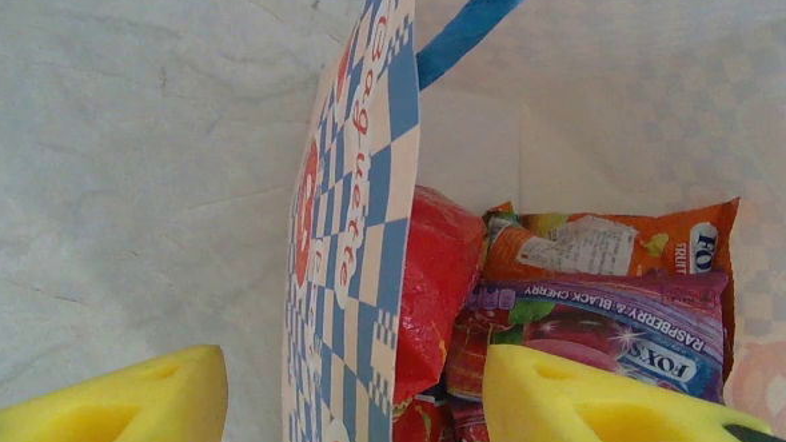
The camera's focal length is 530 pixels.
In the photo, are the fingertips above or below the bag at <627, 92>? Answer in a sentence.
In the photo, the fingertips are below the bag at <627, 92>.
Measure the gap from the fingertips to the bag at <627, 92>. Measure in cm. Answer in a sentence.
The straight-line distance between the gripper tips and the bag at <627, 92> is 26.5 centimeters.
